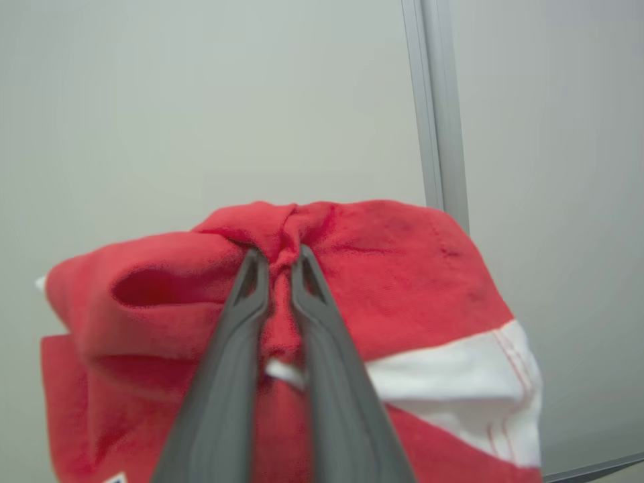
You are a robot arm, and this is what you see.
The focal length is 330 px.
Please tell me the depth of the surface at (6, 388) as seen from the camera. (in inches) approximately 19.5 in
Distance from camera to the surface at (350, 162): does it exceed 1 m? no
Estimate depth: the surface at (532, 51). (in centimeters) approximately 49.1 cm
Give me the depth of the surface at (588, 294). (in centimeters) approximately 59.9 cm
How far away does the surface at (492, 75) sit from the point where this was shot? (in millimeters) approximately 493 mm
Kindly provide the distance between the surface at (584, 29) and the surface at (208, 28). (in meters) approximately 0.548 m
